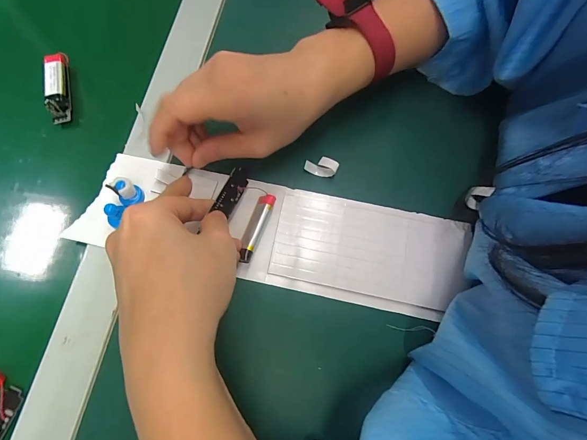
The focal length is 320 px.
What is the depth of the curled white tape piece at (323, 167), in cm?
26.4
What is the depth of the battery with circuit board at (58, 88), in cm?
29.1
